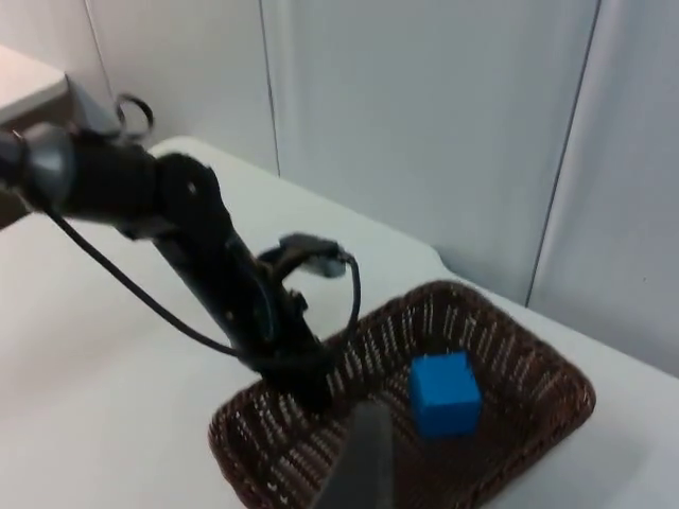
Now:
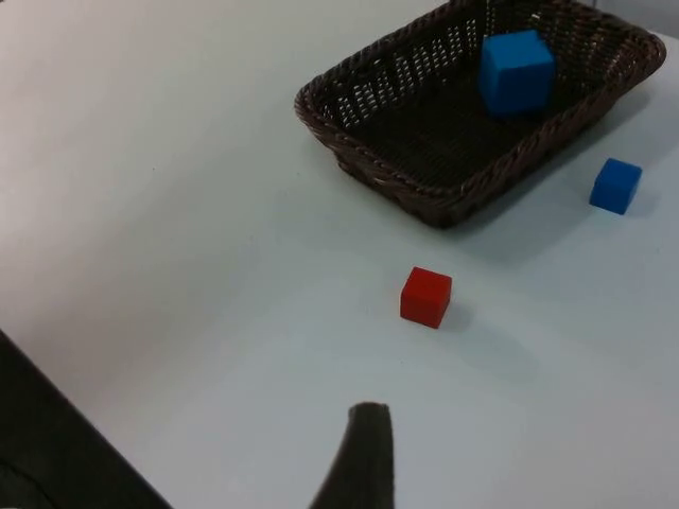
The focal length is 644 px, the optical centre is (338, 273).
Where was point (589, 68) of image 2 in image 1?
[522, 383]
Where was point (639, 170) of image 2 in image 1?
out of view
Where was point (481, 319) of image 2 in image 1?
out of view
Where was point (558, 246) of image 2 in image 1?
out of view
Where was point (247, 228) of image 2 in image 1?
out of view
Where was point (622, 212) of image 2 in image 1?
out of view
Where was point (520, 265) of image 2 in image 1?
out of view
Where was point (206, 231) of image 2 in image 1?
out of view
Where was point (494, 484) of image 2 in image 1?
out of view
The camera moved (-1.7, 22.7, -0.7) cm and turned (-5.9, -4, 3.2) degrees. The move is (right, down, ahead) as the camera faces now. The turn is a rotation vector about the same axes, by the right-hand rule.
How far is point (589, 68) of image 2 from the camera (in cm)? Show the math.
In image 1: (522, 383)
Lens distortion: small
Corrected for the turn = (522, 383) rotated by (5.9, 4, -3.2) degrees = (573, 306)
Shift in y = 306 - 68 = 238 px
Pixels from centre = 306 - 273 = 33 px
Depth = (focal length * move down - pixels from centre * move ahead) / shift = (644 * 22.7 - 33 * (-0.7)) / 238 = (14618.8 - (-23.1)) / 238 = 14641.9 / 238 = 61.5 cm
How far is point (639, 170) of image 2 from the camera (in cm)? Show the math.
In image 1: out of view, so can't triangulate
Estimated depth ≈ 52.1 cm
